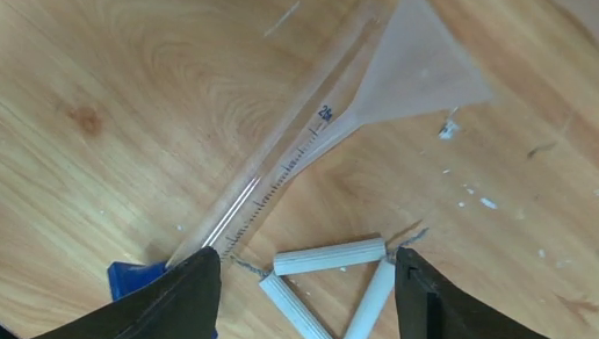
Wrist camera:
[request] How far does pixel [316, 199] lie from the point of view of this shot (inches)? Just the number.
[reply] 10
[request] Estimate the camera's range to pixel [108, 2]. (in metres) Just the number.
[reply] 0.24
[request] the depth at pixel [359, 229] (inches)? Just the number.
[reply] 10
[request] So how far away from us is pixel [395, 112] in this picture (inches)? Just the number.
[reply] 9
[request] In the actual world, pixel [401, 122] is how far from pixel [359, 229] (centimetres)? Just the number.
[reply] 6
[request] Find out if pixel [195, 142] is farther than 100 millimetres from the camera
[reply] yes
